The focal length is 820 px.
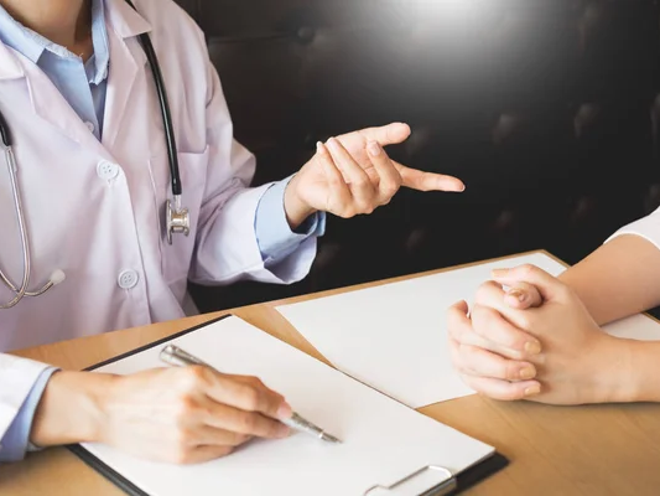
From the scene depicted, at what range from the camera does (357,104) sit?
1344 mm

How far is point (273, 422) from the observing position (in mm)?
620

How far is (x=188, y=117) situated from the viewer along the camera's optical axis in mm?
1098

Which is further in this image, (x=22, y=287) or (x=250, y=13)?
(x=250, y=13)

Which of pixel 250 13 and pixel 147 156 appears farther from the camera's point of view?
pixel 250 13

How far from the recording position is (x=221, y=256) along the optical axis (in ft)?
3.63

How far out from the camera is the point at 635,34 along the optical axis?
1516 millimetres

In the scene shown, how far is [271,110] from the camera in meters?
1.30

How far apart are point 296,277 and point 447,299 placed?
28cm

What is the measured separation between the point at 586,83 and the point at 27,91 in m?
1.03

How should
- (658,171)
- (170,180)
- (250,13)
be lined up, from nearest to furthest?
(170,180) < (250,13) < (658,171)

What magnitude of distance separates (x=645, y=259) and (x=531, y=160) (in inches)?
26.0

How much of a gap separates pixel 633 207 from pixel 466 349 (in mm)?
1069

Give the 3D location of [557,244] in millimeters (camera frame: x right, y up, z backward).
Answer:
(453, 6, -1631)

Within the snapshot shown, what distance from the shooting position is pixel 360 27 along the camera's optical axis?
1.31 meters

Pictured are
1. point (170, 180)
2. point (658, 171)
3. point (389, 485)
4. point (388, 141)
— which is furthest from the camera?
point (658, 171)

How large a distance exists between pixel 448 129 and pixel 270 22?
0.37 meters

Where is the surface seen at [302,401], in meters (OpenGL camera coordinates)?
(-0.02, -0.13, -0.67)

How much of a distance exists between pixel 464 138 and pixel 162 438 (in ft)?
3.23

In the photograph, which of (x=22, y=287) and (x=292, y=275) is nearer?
(x=22, y=287)

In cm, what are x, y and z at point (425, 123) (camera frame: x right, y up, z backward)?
(16, 21, -141)

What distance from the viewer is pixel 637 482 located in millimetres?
615

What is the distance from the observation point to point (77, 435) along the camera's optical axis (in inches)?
24.4
